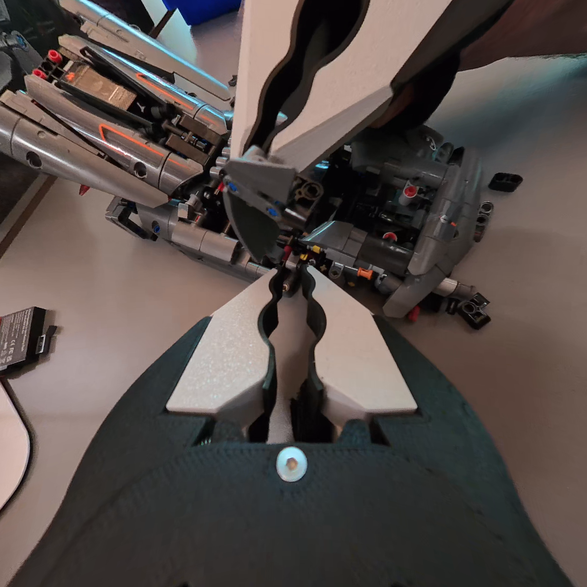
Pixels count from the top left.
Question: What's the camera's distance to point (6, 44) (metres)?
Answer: 0.266 metres.

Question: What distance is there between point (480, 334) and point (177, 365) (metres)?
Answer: 0.156 metres.

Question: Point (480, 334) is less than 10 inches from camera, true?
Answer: Yep.

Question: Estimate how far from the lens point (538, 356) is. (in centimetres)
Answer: 13.0 centimetres.

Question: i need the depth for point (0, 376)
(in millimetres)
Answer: 218 millimetres.

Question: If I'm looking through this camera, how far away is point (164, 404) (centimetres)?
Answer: 6.4 centimetres.

